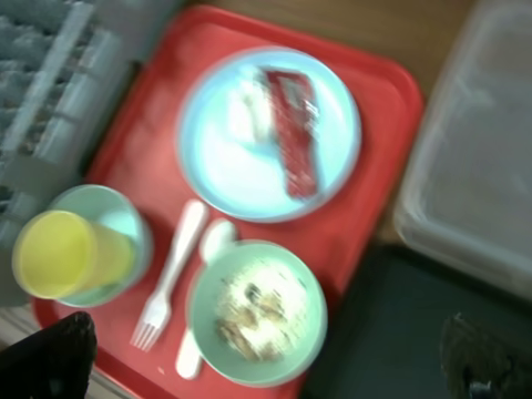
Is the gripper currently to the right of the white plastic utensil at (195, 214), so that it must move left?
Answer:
yes
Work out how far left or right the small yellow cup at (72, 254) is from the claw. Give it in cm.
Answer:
left: 18.3 cm
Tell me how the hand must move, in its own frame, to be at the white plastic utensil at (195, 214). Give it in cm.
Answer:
left: 7.6 cm, down: 10.0 cm, forward: 26.3 cm
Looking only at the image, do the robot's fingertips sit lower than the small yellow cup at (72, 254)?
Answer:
yes
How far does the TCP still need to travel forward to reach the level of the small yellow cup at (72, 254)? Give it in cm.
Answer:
20.9 cm
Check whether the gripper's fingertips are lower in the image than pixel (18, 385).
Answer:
no
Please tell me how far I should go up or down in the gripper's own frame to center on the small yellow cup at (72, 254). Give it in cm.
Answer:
down: 11.5 cm
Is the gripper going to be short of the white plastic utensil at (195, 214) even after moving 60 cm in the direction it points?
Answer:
no
